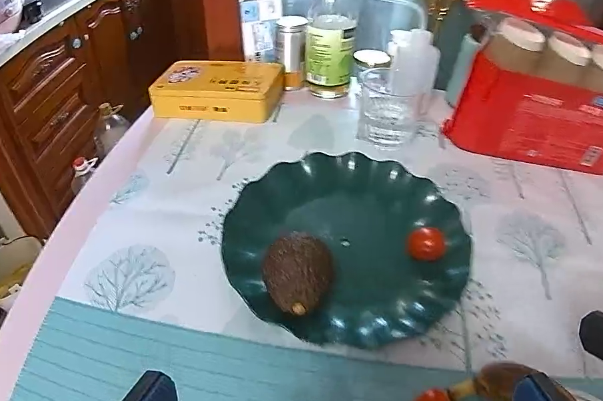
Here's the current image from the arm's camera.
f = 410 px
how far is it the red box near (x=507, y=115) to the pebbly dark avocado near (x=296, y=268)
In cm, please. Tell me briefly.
About 34.4 centimeters.
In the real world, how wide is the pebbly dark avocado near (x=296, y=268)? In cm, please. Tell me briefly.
Approximately 5.8 centimeters.
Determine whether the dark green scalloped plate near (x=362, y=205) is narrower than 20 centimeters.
no
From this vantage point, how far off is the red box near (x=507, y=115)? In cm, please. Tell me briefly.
46.6 centimeters, roughly.
